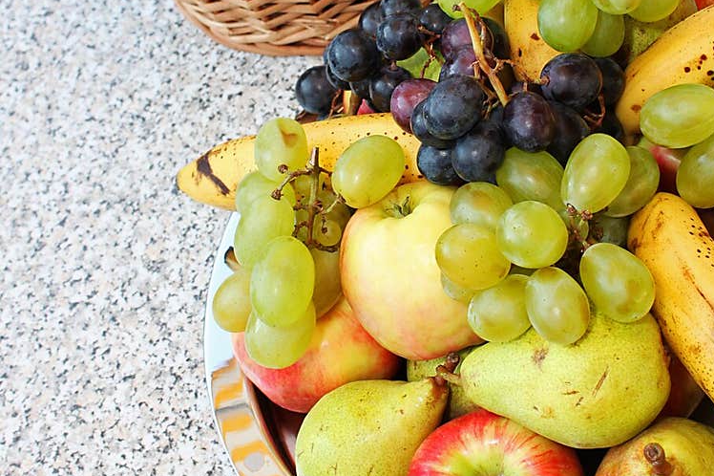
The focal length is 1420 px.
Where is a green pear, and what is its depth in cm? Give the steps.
Pixel: (574, 381)
Opposite edges: (462, 387), (669, 378)
Size in pixels = sqrt((669 - 462)^2 + (387 - 378)^2) = 207 px
Real size: about 8.1 cm
Depth = focal length * real size / size in pixels = 1420 * 8.1 / 207 = 55.6 cm
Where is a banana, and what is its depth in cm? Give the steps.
Pixel: (319, 135)
Opposite edges: (176, 180), (409, 132)
Size in pixels = sqrt((409 - 176)^2 + (180 - 132)^2) = 238 px
Real size: about 11.5 cm
Depth = focal length * real size / size in pixels = 1420 * 11.5 / 238 = 68.6 cm
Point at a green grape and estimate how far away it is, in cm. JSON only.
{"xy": [681, 115], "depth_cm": 55.8}
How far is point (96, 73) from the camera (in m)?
0.88
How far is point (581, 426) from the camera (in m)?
0.55
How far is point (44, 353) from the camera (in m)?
0.75
